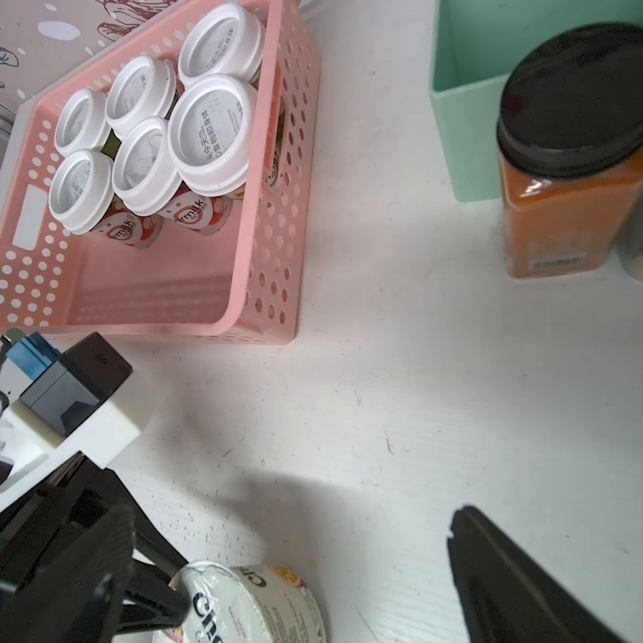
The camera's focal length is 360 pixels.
- From the camera's view, is it false that the small yogurt cup seen at (222, 47) is to the right of the gripper?
[A] no [B] yes
- B
- The small yogurt cup seen at (222, 47) would fall on which page of a book spread, right or left, if the image is printed mirrored?
[A] right [B] left
- A
